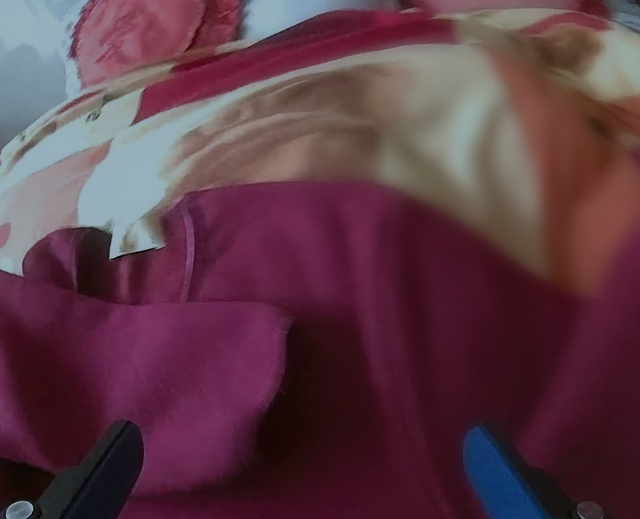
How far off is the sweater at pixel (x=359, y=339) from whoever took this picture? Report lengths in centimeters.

16.3

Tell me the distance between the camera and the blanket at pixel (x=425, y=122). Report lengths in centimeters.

22.6

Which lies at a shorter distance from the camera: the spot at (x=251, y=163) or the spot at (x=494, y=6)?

spot at (x=251, y=163)

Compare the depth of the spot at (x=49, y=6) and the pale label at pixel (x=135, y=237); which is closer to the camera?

pale label at pixel (x=135, y=237)

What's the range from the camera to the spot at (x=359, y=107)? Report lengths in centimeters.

23.9

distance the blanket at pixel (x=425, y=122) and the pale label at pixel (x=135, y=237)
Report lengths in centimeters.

18.5

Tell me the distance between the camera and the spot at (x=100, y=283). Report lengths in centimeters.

23.3

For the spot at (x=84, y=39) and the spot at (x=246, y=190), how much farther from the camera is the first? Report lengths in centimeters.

50.3

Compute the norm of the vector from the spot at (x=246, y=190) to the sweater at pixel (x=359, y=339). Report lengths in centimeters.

9.9

